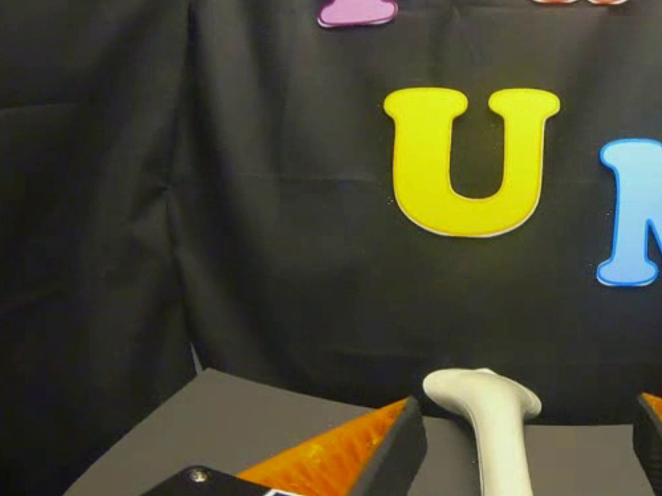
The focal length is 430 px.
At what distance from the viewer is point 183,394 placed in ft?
1.46

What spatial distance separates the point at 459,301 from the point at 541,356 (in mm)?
204

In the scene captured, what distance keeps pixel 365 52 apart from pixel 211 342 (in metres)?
0.73

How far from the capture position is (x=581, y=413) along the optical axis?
723 millimetres

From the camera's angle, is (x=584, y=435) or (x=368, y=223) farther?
(x=368, y=223)

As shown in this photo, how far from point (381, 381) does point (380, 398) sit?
0.160 ft

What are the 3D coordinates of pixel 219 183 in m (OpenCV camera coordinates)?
(-0.231, -0.136, 0.849)

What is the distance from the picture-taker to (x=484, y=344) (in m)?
0.77

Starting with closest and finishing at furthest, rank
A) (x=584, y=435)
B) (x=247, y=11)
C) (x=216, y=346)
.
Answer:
1. (x=584, y=435)
2. (x=247, y=11)
3. (x=216, y=346)

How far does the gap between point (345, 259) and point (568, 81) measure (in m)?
0.56

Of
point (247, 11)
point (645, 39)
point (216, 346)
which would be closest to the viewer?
point (645, 39)

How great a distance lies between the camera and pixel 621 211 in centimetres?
63.3

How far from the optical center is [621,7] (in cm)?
56.2

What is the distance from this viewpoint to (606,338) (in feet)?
2.24

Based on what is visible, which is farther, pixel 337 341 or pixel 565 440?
pixel 337 341

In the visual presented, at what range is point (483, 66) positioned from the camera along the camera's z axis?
0.68 metres

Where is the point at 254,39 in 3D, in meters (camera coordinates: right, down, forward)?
(-0.198, -0.455, 0.784)

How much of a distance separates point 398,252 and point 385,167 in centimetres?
17.6

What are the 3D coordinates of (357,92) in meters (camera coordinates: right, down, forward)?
(0.031, -0.321, 0.756)

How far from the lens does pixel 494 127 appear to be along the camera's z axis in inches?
27.36

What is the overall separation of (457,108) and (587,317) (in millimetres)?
508

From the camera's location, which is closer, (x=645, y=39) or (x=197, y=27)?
(x=645, y=39)

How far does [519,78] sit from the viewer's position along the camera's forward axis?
664 mm
